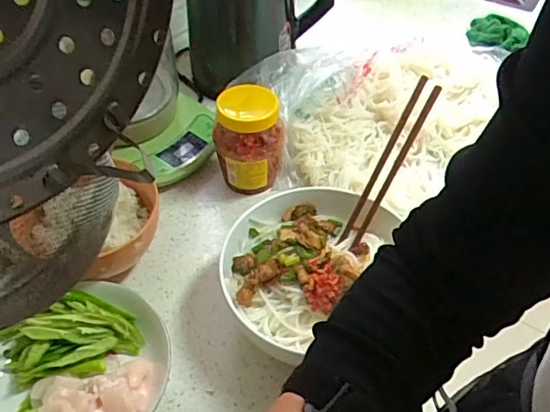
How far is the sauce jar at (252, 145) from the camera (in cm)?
63.9
